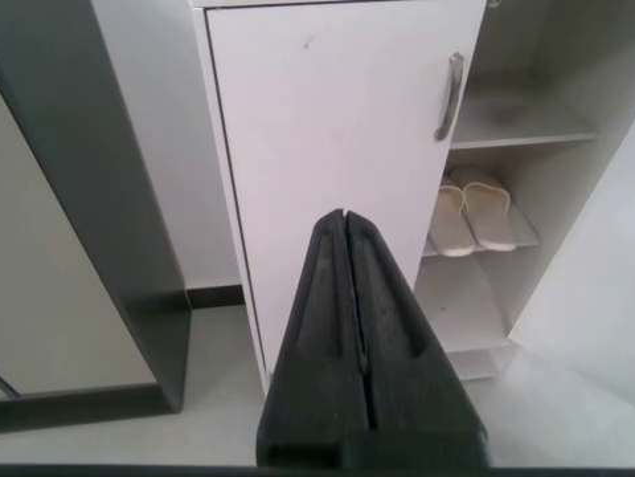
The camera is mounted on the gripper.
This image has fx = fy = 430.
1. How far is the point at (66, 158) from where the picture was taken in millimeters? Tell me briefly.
489 mm.
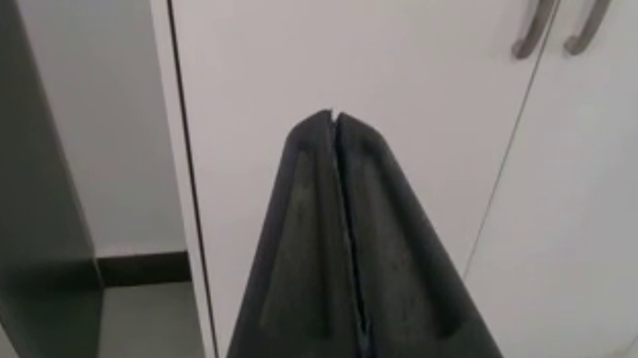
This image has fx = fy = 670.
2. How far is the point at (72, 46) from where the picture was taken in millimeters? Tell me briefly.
717 mm.
